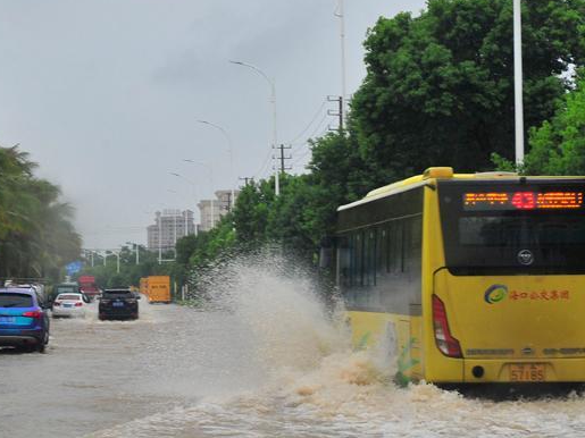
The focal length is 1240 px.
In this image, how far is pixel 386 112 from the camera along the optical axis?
36258 mm

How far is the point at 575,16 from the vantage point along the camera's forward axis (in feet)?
123

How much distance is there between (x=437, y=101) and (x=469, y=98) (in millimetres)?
1032

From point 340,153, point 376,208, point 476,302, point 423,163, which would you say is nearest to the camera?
point 476,302

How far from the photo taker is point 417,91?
3502cm

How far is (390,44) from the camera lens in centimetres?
3767

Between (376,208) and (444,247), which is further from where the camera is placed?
(376,208)

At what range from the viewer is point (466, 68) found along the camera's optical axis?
116 ft

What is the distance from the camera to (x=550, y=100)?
37.8 metres

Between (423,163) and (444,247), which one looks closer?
(444,247)

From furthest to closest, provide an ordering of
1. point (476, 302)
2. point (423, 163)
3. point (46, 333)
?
point (423, 163) → point (46, 333) → point (476, 302)

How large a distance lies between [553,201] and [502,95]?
71.3 feet

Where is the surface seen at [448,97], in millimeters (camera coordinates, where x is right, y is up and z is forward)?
(4439, 3483, 35435)

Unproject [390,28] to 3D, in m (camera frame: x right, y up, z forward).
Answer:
(2.98, 5.81, 37.89)

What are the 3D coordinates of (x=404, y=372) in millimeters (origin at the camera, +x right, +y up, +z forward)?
(1399, -1915, 15443)

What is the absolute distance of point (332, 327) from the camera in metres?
22.1

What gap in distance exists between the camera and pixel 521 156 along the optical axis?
2772cm

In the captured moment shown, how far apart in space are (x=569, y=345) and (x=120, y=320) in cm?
4933

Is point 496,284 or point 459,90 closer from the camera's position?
point 496,284

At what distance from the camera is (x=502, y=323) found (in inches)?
575

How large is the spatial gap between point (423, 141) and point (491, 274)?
73.3ft

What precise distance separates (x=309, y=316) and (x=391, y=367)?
689 cm

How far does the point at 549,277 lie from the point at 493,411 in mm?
1903
